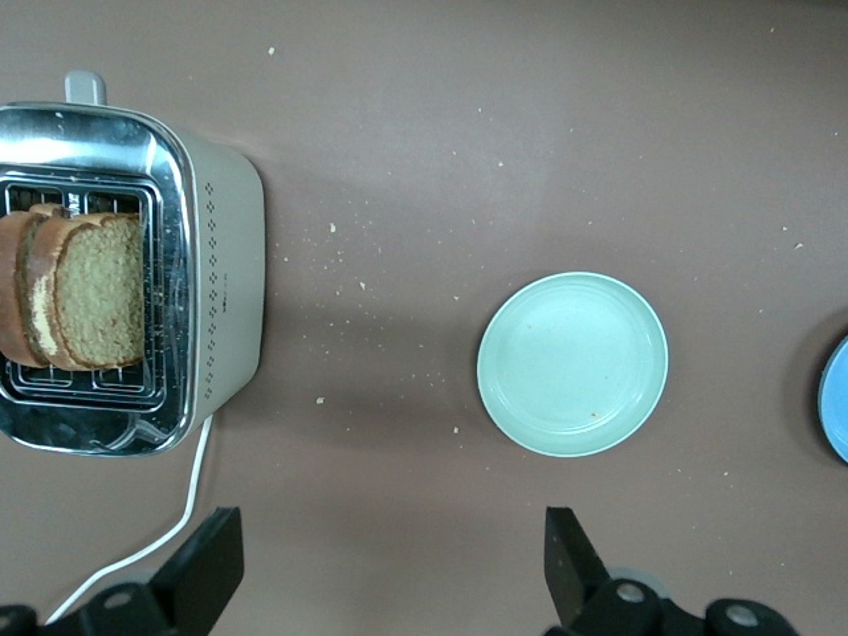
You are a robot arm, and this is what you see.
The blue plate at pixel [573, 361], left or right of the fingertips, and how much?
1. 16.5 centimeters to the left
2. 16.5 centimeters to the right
2
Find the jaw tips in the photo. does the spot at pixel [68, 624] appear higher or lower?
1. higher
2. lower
2
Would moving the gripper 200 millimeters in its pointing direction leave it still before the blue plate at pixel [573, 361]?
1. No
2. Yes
2
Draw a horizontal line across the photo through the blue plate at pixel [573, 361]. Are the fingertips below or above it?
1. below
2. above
1
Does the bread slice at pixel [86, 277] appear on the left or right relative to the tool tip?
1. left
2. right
1
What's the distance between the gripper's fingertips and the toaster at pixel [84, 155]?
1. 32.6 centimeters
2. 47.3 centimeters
1
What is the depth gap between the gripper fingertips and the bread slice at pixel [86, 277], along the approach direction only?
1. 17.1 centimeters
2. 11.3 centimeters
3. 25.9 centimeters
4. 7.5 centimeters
1
